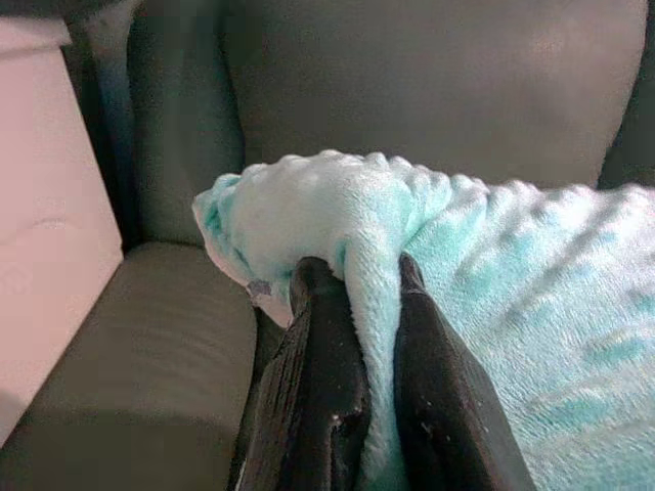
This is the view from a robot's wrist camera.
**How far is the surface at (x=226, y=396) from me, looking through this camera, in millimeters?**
481 millimetres

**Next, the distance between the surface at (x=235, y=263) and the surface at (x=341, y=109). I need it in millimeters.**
380 millimetres

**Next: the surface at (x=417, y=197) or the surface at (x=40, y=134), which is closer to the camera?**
the surface at (x=417, y=197)

